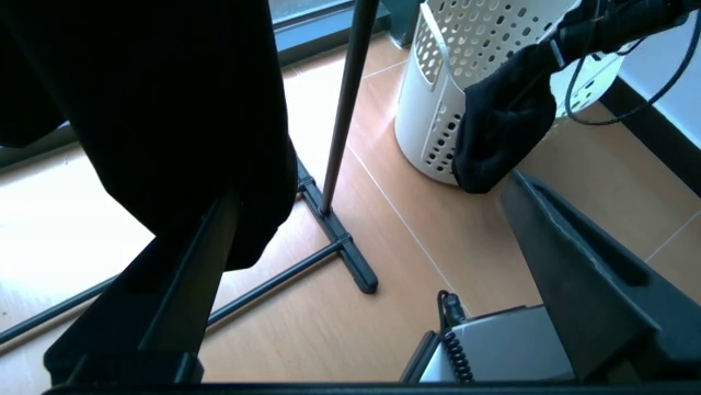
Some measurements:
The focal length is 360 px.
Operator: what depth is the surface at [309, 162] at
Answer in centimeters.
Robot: approx. 92.6 cm
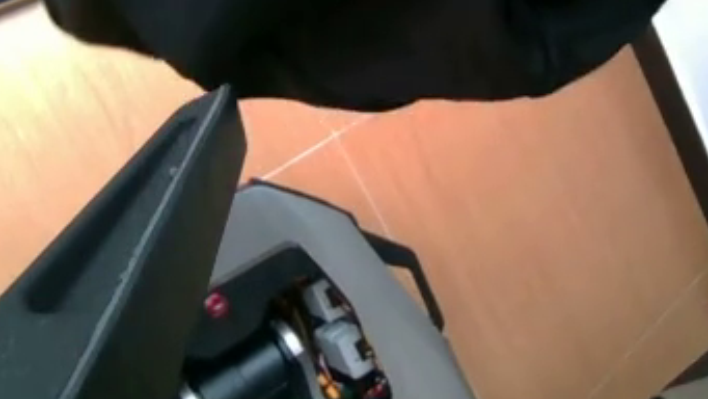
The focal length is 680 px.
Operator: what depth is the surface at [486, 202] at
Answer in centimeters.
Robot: approx. 138.9 cm
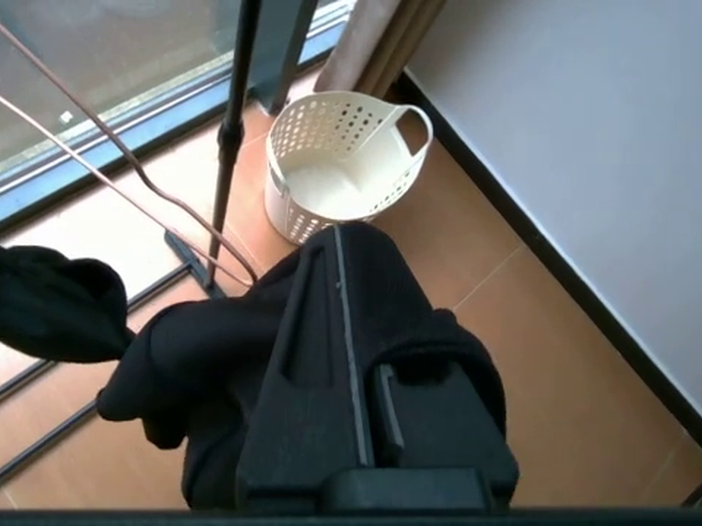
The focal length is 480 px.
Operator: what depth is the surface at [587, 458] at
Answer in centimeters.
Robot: approx. 150.5 cm
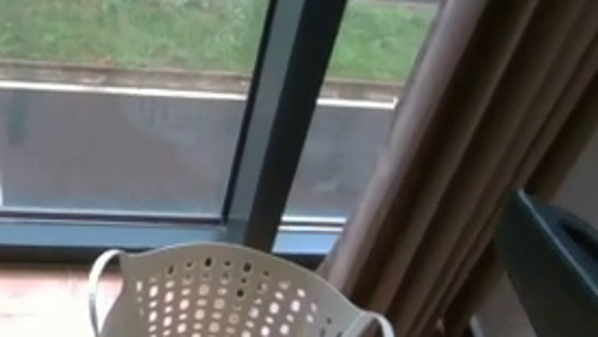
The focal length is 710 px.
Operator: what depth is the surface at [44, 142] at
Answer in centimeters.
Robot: approx. 136.5 cm
